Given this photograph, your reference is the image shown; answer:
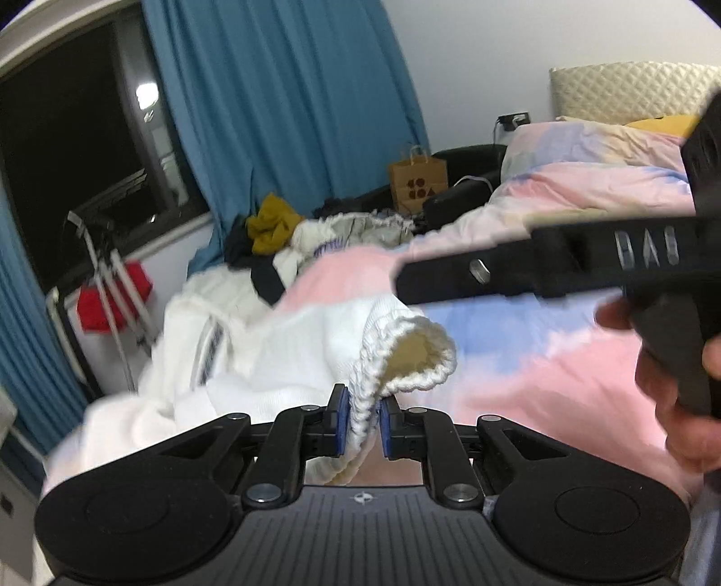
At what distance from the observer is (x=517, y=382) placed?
0.339 meters

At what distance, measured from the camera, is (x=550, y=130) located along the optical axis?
90.1cm

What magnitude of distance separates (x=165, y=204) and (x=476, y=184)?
4.720 ft

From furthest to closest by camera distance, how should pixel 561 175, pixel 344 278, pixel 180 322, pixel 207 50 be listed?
pixel 207 50 > pixel 561 175 > pixel 344 278 > pixel 180 322

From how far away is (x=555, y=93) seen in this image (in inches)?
40.53

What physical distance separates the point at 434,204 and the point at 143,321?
120.5 cm

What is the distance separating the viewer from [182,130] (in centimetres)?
112.4

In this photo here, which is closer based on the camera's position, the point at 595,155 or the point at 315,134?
the point at 595,155

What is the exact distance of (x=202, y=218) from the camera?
1.403 metres

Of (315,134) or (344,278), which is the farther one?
(315,134)

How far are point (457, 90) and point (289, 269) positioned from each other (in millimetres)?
1373

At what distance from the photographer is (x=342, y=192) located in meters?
1.678

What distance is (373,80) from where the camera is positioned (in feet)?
5.278

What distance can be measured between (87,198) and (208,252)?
77.1cm

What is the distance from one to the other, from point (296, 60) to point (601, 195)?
1.527m

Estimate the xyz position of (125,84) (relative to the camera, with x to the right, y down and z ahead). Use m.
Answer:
(-1.214, -1.166, 1.070)

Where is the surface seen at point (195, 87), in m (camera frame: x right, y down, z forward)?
(-0.770, -1.030, 1.130)

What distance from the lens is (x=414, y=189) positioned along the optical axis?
164.3 centimetres

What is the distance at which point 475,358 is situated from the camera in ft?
1.281

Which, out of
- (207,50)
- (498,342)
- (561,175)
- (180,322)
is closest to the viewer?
(498,342)

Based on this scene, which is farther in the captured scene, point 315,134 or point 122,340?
point 315,134

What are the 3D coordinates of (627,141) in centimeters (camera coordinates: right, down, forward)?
(81.7, -53.8, 70.0)

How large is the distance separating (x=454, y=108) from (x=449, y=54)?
0.332 metres
